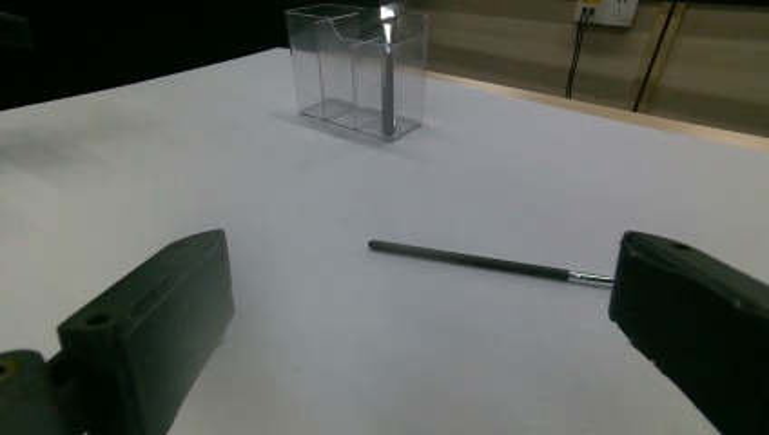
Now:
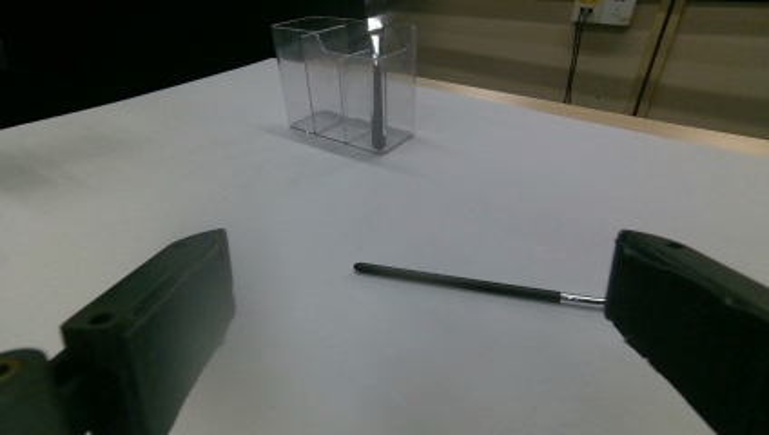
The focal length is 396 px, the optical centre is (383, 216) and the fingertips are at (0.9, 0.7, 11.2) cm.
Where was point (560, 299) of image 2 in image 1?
[568, 278]
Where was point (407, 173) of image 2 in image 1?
[416, 159]
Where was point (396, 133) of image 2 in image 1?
[405, 121]
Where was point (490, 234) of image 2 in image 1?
[499, 217]
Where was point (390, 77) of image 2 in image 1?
[402, 65]
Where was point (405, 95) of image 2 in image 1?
[415, 84]
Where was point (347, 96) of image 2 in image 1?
[358, 84]
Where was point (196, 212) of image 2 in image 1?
[207, 194]
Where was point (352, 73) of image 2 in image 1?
[365, 59]
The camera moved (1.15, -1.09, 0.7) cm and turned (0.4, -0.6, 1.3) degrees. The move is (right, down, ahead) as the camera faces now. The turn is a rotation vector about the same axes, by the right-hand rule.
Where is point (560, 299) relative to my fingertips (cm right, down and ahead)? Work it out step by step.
Same point in image 1: (568, 278)
Lens distortion: small
Corrected for the turn = (568, 278) rotated by (-0.4, 0.6, -1.3) degrees = (575, 277)
Parallax in y = 277 - 299 = -22 px
Pixels from centre = 277 - 216 = 61 px
Depth = (focal length * move down - pixels from centre * move ahead) / parallax = (396 * (-1.09) - 61 * 0.7) / (-22) = (-431.64 - 42.7) / (-22) = -474.34 / (-22) = 21.6 cm
Right of the camera = (x - centre x) * depth / focal length = (560 - 383) * 21.6 / 396 = 9.7 cm
Down from the camera = (y - centre y) * depth / focal length = (299 - 216) * 21.6 / 396 = 4.5 cm
Offset = (right, down, depth) - fingertips = (9.7, 4.5, 21.6) - (0.9, 0.7, 11.2) = (8.8, 3.8, 10.4) cm
Between the fingers? no
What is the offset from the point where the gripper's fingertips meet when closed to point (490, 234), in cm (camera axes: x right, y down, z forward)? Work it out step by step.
Same point in image 1: (499, 217)
Lens distortion: small
Corrected for the turn = (499, 217) rotated by (-0.4, 0.6, -1.3) degrees = (504, 217)
Parallax in y = 217 - 234 = -17 px
Pixels from centre = 217 - 216 = 1 px
Depth = (focal length * move down - pixels from centre * move ahead) / parallax = (396 * (-1.09) - 1 * 0.7) / (-17) = (-431.64 - 0.7) / (-17) = -432.34 / (-17) = 25.4 cm
Right of the camera = (x - centre x) * depth / focal length = (490 - 383) * 25.4 / 396 = 6.9 cm
Down from the camera = (y - centre y) * depth / focal length = (234 - 216) * 25.4 / 396 = 1.2 cm
Offset = (right, down, depth) - fingertips = (6.9, 1.2, 25.4) - (0.9, 0.7, 11.2) = (6.0, 0.5, 14.2) cm
Between the fingers? no
